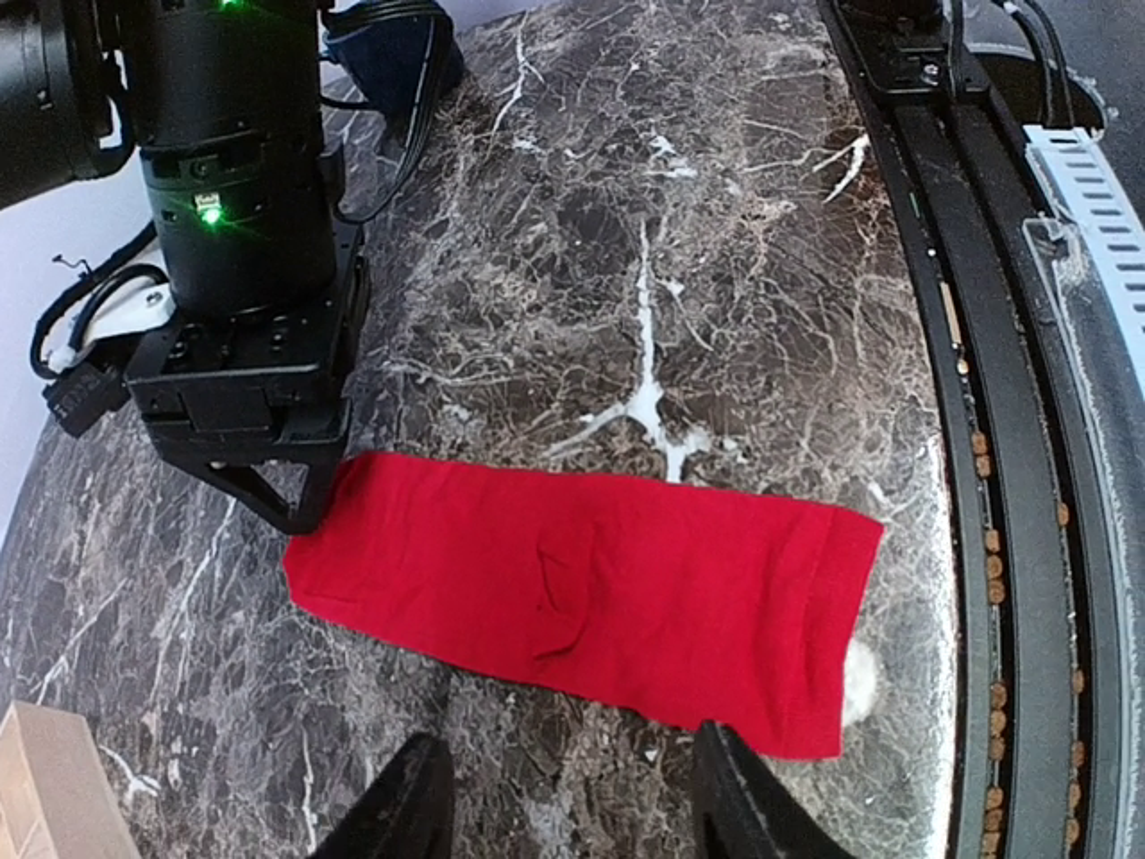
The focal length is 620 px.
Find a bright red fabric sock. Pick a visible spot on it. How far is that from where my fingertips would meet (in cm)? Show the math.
Where the fingertips would meet: at (570, 752), depth ≈ 9.0 cm
Bright red fabric sock: at (686, 607), depth ≈ 19.2 cm
Forward = object depth − fingertip depth = 19.2 − 9.0 = 10.2 cm
Right of the fingertips ≈ 4.0 cm
Down from the fingertips ≈ 0.5 cm
Total distance = √(forward² + right² + down²) = √(10.2² + 4.0² + 0.5²) = 11.0 cm
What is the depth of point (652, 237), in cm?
27.5
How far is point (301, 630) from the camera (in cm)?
24.6
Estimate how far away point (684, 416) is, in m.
0.229
